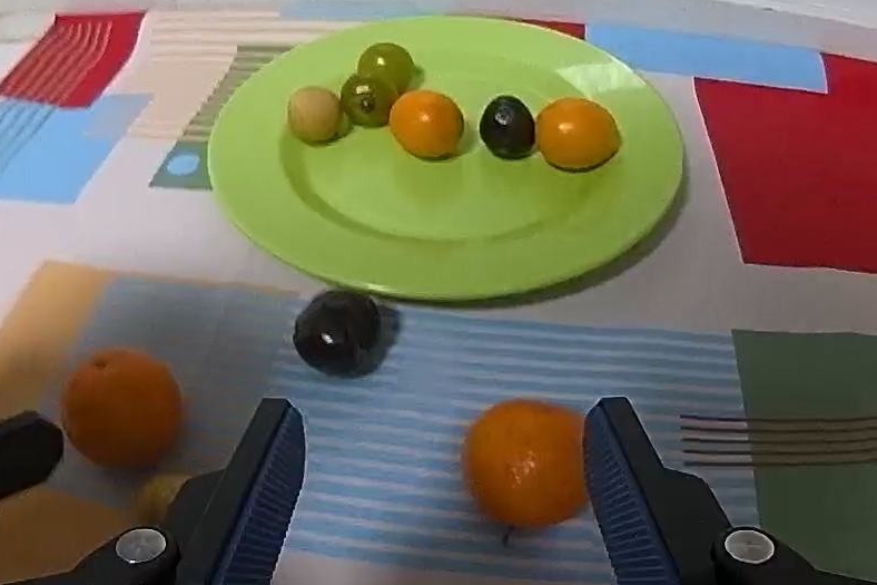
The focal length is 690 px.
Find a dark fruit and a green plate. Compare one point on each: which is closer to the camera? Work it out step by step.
Dark fruit: at (336, 333), depth ≈ 22.1 cm
Green plate: at (433, 231), depth ≈ 28.3 cm
Depths: 22.1 < 28.3
Answer: dark fruit
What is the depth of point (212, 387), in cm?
22.9
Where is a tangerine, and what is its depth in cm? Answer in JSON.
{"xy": [525, 460], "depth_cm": 17.5}
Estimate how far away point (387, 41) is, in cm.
38.3
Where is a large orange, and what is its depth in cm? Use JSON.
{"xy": [122, 409], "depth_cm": 18.6}
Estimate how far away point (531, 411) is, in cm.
18.6
